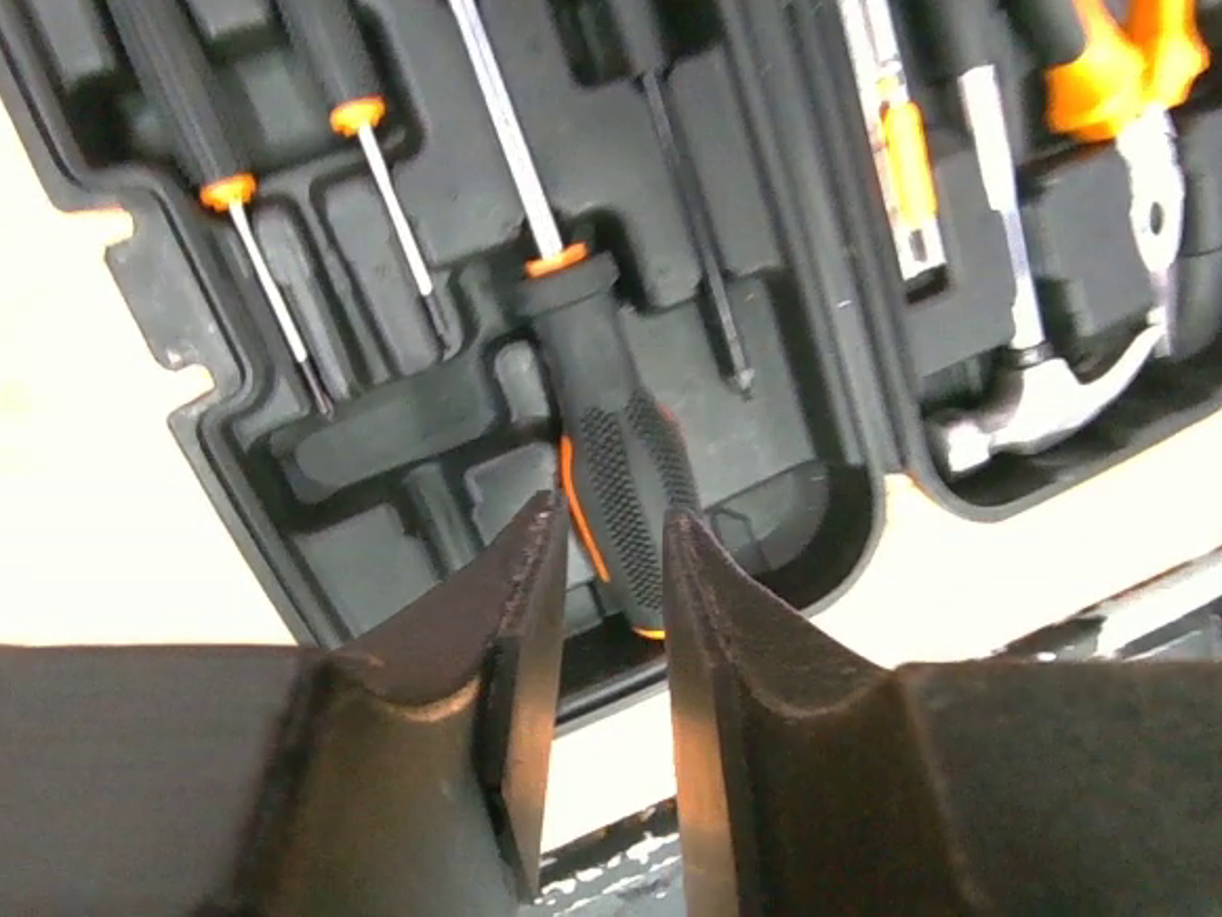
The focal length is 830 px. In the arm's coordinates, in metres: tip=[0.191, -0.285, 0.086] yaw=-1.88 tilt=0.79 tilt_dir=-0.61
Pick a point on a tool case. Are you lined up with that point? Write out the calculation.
Tool case: at (354, 507)
Where the gripper would land if lowered vertically: (553, 467)
Offset right in the image ≈ -0.047 m
Offset up in the image ≈ -0.009 m
Image right, in the arm's axes = (cos(yaw), sin(yaw)) = (cos(-1.88), sin(-1.88)) = (-0.304, -0.953)
Image up, in the arm's axes = (-sin(yaw), cos(yaw)) = (0.953, -0.304)
Move = offset right × image right + offset up × image up = -0.047 × (-0.304, -0.953) + (-0.009) × (0.953, -0.304) = (0.006, 0.048) m
Target = tip + move = (0.191, -0.285) + (0.006, 0.048) = (0.197, -0.237) m
Distance to move = √(0.006² + 0.048²) = 0.048 m
Lined up (within 0.02 m)? 0.048 ≥ 0.02, so no
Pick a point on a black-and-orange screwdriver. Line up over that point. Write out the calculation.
Black-and-orange screwdriver: at (163, 45)
Where the gripper would land if lowered vertically: (553, 467)
Offset right in the image ≈ -0.080 m
Offset up in the image ≈ 0.088 m
Image right, in the arm's axes = (cos(yaw), sin(yaw)) = (cos(-1.88), sin(-1.88)) = (-0.304, -0.953)
Image up, in the arm's axes = (-sin(yaw), cos(yaw)) = (0.953, -0.304)
Move = offset right × image right + offset up × image up = -0.080 × (-0.304, -0.953) + 0.088 × (0.953, -0.304) = (0.108, 0.049) m
Target = tip + move = (0.191, -0.285) + (0.108, 0.049) = (0.299, -0.236) m
Distance to move = √(0.108² + 0.049²) = 0.119 m
Lined up to begin with (within 0.02 m)? 0.119 ≥ 0.02, so no
